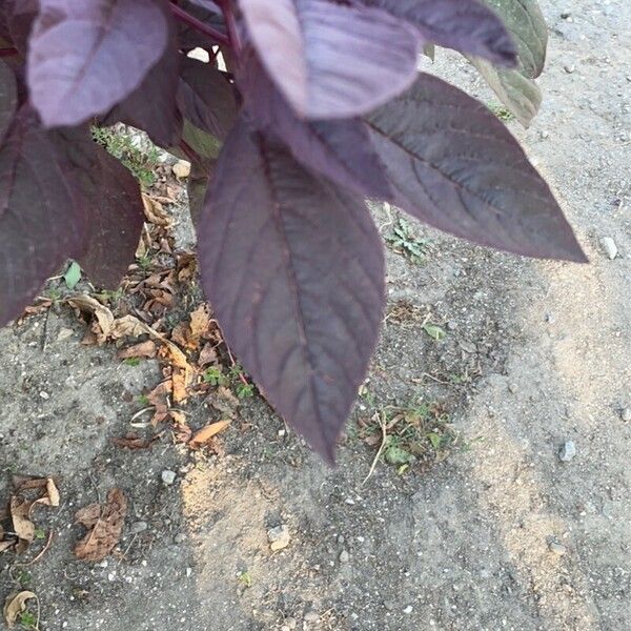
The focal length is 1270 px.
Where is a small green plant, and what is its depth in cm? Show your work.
Position in the image: (412, 434)
Edges: (363, 433), (458, 434)
Size in pixels = sqrt((458 - 363)^2 + (434 - 433)^2) = 95 px
True size: about 7.5 cm
Distance from the camera = focal length * true size / size in pixels = 1270 * 7.5 / 95 = 100.3 cm
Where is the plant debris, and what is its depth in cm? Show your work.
Position in the image: (101, 527)
Edges: (85, 560), (119, 489)
Size in pixels = sqrt((119 - 85)^2 + (560 - 489)^2) = 79 px
True size: about 5.7 cm
Distance from the camera = focal length * true size / size in pixels = 1270 * 5.7 / 79 = 91.6 cm
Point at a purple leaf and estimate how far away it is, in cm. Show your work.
Position in the image: (292, 283)
Edges: (242, 122), (330, 460)
Size in pixels = sqrt((330 - 242)^2 + (460 - 122)^2) = 349 px
True size: about 15.4 cm
Distance from the camera = focal length * true size / size in pixels = 1270 * 15.4 / 349 = 56.0 cm
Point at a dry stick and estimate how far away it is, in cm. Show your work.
Position in the image: (380, 447)
Edges: (363, 485), (383, 413)
Size in pixels = sqrt((383 - 363)^2 + (485 - 413)^2) = 75 px
True size: about 5.9 cm
Distance from the camera = focal length * true size / size in pixels = 1270 * 5.9 / 75 = 99.9 cm
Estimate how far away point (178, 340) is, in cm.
103.4
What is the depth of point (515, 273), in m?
1.14
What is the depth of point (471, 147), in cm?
57.7
